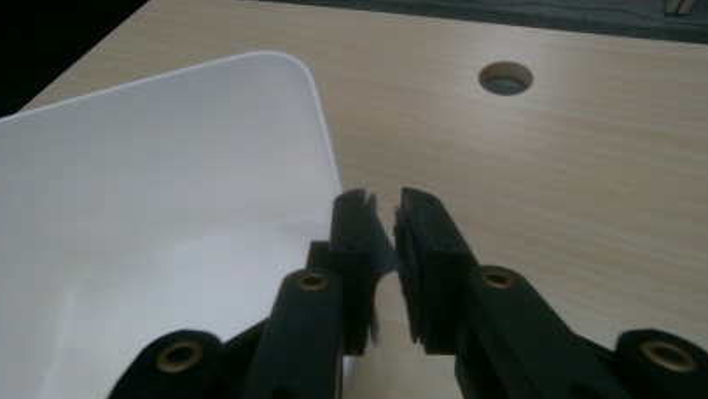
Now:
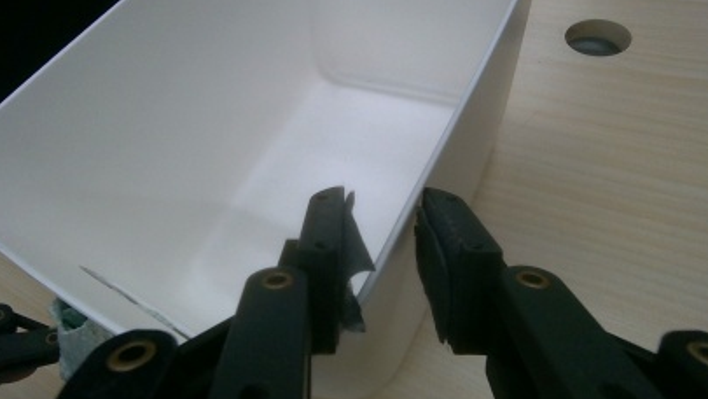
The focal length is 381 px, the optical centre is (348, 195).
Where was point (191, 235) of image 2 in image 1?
[137, 255]
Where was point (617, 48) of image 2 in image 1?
[524, 87]
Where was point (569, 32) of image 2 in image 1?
[483, 72]
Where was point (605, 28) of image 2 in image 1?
[515, 70]
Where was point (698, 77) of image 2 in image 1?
[581, 117]
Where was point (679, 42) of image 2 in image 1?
[570, 85]
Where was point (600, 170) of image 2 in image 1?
[492, 198]
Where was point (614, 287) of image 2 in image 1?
hidden
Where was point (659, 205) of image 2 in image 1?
[536, 229]
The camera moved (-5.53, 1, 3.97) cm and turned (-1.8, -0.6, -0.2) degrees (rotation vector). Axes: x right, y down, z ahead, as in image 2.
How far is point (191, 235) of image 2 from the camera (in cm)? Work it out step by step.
Same point in image 1: (137, 255)
Lens distortion: small
Corrected for the turn = (137, 255) rotated by (1.8, 0.6, 0.2) degrees = (143, 242)
Shift in x = 143 - 191 = -48 px
Pixels from centre = 143 - 348 = -205 px
Depth = (focal length · move right - pixels from centre · move ahead) / shift = (381 · (-5.53) - (-205) · 3.97) / (-48) = (-2106.93 - (-813.85)) / (-48) = -1293.08 / (-48) = 26.9 cm
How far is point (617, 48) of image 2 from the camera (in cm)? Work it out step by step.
Same point in image 1: (524, 87)
Lens distortion: small
Corrected for the turn = (524, 87) rotated by (1.8, 0.6, 0.2) degrees = (531, 74)
Shift in x = 531 - 617 = -86 px
Pixels from centre = 531 - 348 = 183 px
Depth = (focal length · move right - pixels from centre · move ahead) / shift = (381 · (-5.53) - 183 · 3.97) / (-86) = (-2106.93 - 726.51) / (-86) = -2833.44 / (-86) = 32.9 cm
